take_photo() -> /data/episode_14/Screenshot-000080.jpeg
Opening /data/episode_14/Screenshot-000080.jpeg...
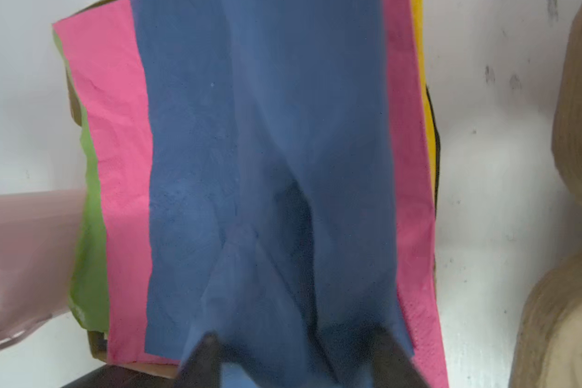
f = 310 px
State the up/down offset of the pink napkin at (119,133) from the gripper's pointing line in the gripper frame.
Around 2.0 cm up, I think.
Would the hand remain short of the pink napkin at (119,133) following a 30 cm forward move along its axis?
No
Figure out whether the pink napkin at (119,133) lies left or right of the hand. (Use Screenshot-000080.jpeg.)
It's left for the pink napkin at (119,133).
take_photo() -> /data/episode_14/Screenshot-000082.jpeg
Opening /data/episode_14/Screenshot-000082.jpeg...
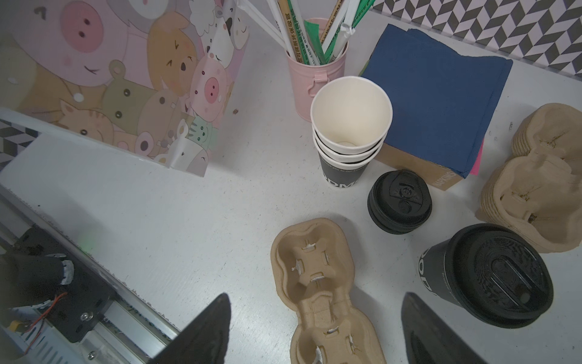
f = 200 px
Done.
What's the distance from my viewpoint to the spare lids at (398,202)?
I'd say 28.6 cm.
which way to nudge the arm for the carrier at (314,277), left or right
Confirmed: right.
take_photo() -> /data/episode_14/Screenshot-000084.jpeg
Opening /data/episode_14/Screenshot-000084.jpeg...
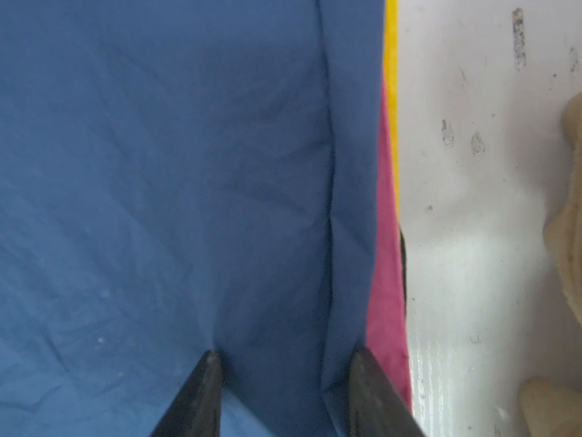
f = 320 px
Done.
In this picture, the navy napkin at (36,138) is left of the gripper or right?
Confirmed: left.
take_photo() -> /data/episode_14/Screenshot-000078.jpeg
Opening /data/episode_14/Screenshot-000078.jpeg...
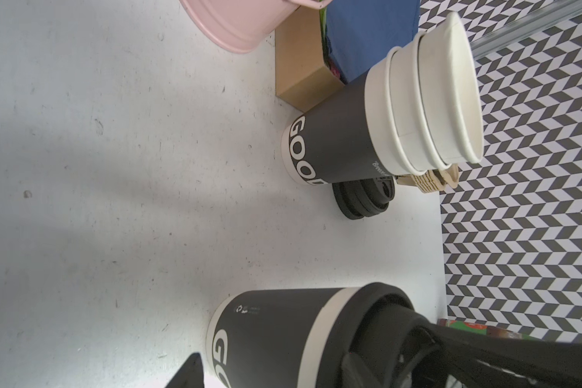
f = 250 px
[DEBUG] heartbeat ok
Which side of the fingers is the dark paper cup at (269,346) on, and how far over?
I'd say 0.4 cm to the right.
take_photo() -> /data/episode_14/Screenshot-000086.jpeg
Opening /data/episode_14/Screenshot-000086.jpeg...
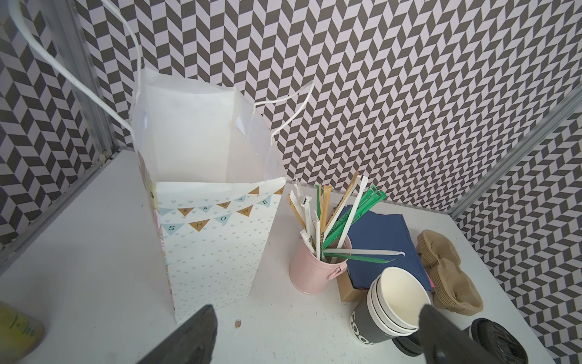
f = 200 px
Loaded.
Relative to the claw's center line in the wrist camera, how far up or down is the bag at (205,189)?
Approximately 1.6 cm up.
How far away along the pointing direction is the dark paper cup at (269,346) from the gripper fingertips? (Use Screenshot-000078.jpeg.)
Looks like 2.4 cm.
